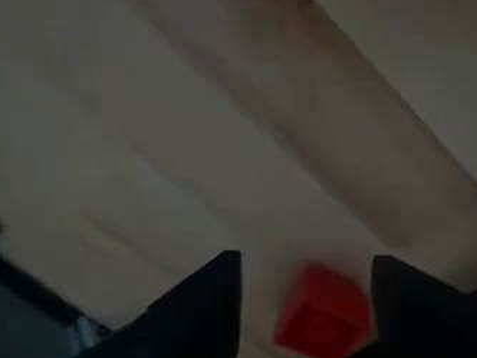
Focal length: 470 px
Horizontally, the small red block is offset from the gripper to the right.
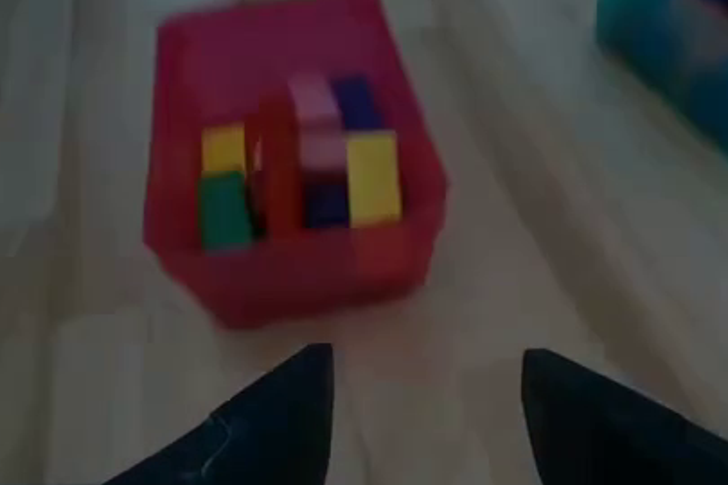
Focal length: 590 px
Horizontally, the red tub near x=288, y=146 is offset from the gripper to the left.
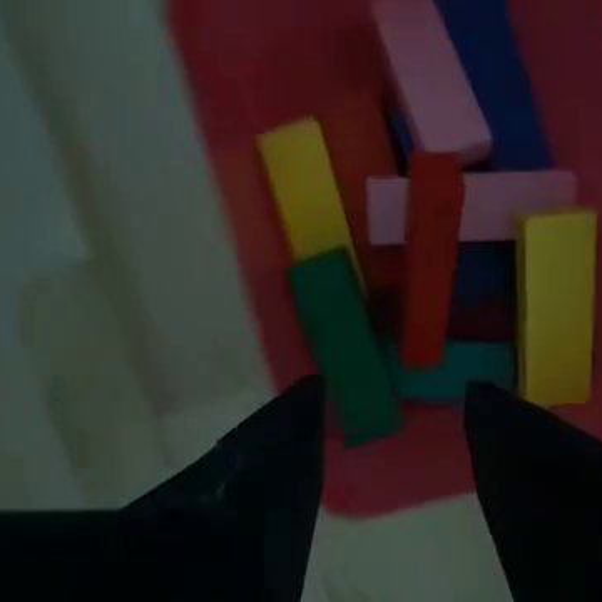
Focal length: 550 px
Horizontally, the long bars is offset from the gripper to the right.
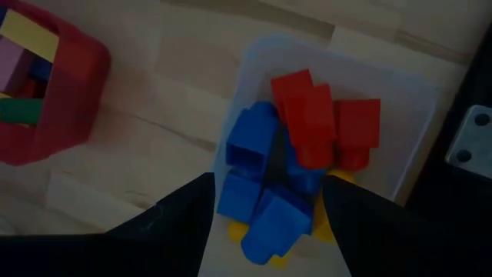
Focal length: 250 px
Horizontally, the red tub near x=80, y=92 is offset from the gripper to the left.
